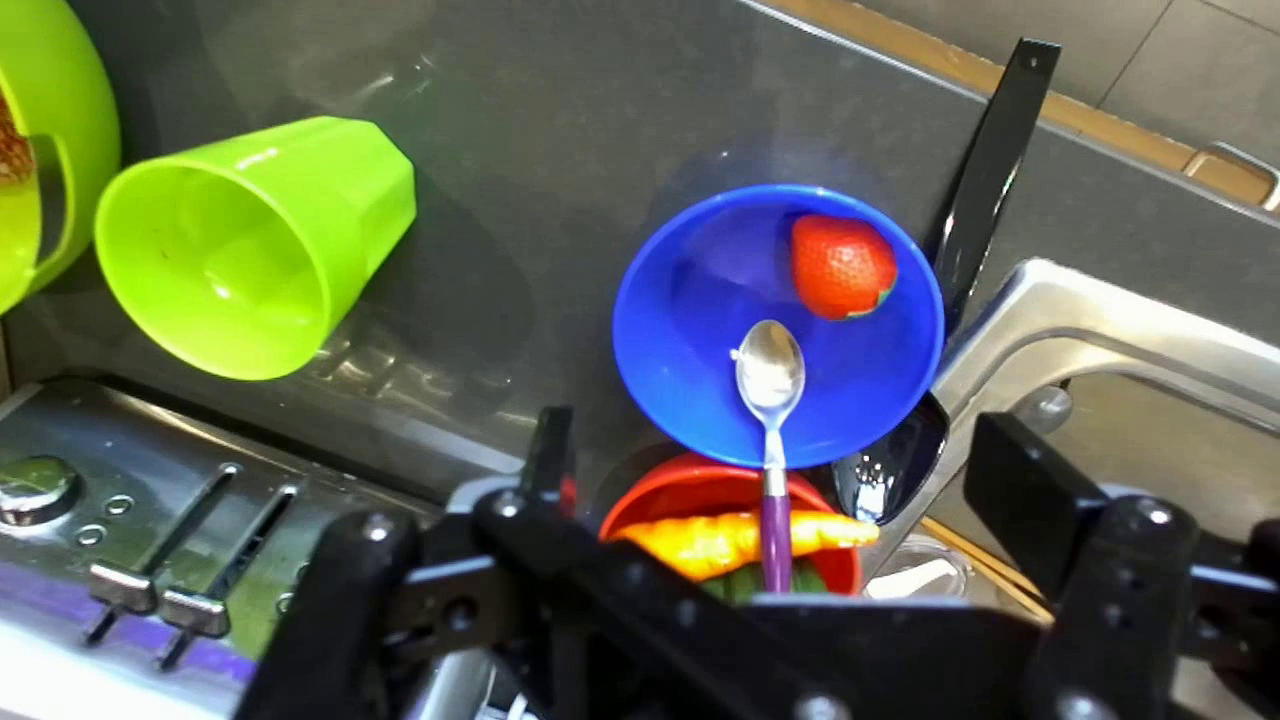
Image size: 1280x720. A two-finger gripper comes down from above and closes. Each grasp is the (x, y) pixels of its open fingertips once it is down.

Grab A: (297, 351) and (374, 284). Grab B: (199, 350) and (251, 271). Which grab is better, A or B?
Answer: B

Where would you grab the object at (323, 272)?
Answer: [[245, 109], [376, 326]]

